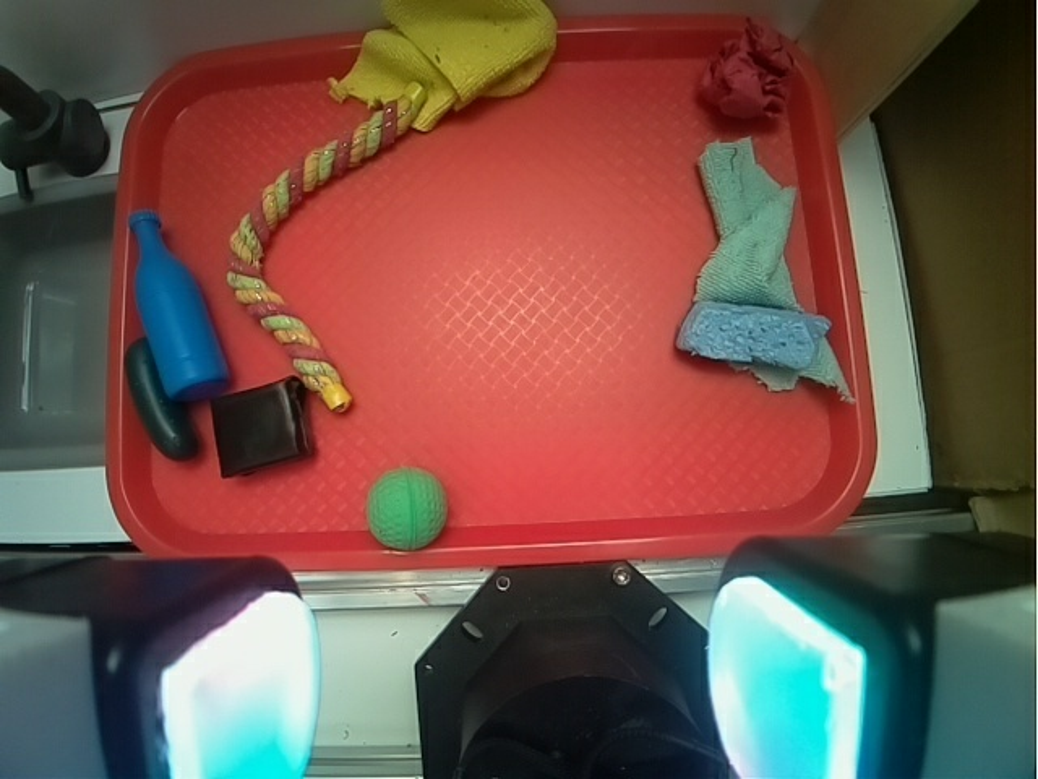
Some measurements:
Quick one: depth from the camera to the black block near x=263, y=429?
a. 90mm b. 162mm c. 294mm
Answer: c. 294mm
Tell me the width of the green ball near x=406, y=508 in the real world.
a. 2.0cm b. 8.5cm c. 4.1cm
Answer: c. 4.1cm
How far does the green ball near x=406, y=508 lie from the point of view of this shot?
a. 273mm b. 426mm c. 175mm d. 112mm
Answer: a. 273mm
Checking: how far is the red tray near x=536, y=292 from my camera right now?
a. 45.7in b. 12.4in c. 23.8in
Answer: b. 12.4in
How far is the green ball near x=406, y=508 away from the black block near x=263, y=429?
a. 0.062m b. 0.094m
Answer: b. 0.094m
